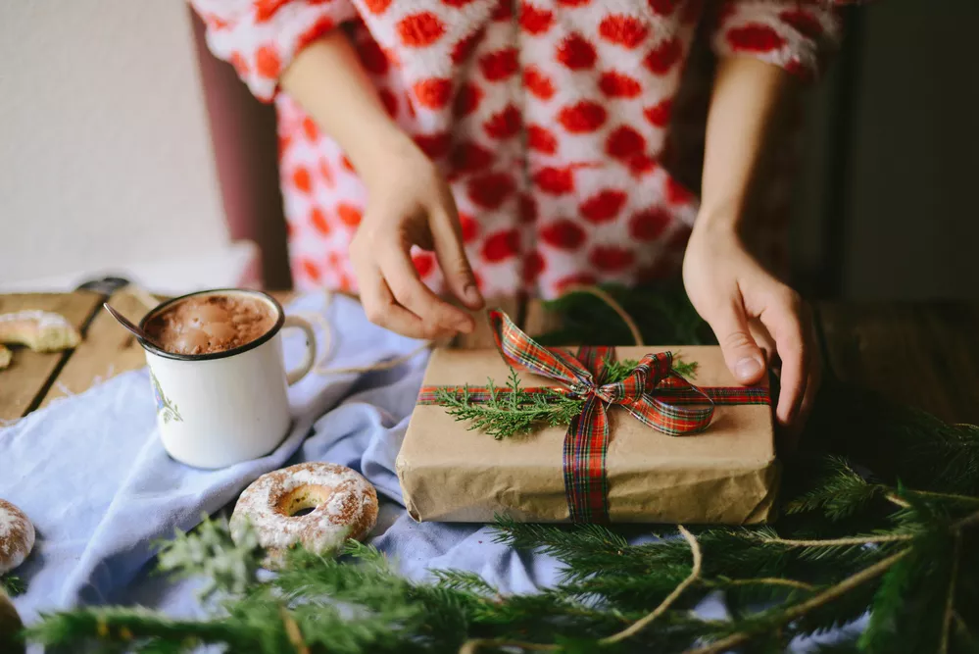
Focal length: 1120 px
Input: In person, which is bigger, the brown kraft paper wrapping located at (x=631, y=461) or the powdered sugar donut located at (x=301, y=493)? Use a full sentence.
Output: Comparing the brown kraft paper wrapping located at (x=631, y=461) with the powdered sugar donut located at (x=301, y=493) by longest dimension, the larger is the brown kraft paper wrapping.
Input: How long does the cedar sprig on gift located at (x=529, y=404) measure from end to end? Use a full sentence.
Output: In the real world, the longest dimension of the cedar sprig on gift located at (x=529, y=404) is about 0.145 m.
Input: i wonder if the cedar sprig on gift located at (x=529, y=404) is wider than 0.07 m
Output: No
